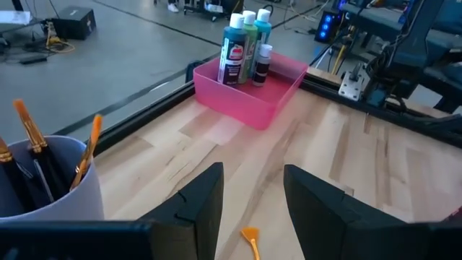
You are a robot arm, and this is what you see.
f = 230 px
Question: How far away is the cup from the hand's fingertips? Reply in plain English.
Answer: Measured at the fingertips, my distance to the cup is 14.3 centimetres.

